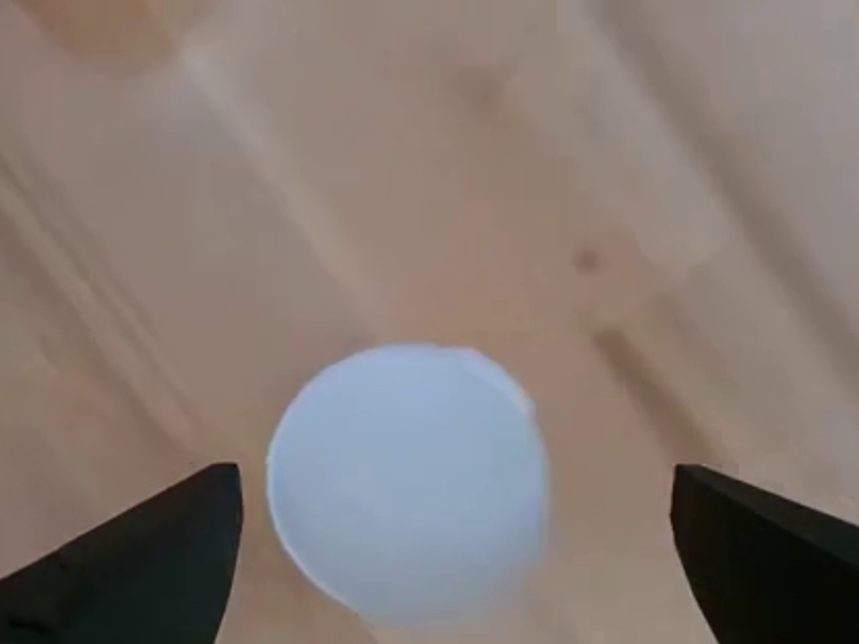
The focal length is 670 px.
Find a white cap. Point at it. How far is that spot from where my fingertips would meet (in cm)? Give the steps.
Where the fingertips would meet: pixel (466, 489), depth ≈ 10.9 cm
White cap: pixel (406, 458), depth ≈ 10.5 cm
Forward = object depth - fingertip depth = 10.5 - 10.9 = -0.4 cm
Right of the fingertips ≈ -1.0 cm
Down from the fingertips ≈ -0.5 cm
Total distance = sqrt(forward^2 + right^2 + down^2) = sqrt((-0.4)^2 + (-1.0)^2 + (-0.5)^2) = 1.2 cm
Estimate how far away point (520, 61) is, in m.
0.160
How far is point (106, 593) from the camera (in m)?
0.066
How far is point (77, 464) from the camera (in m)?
0.183
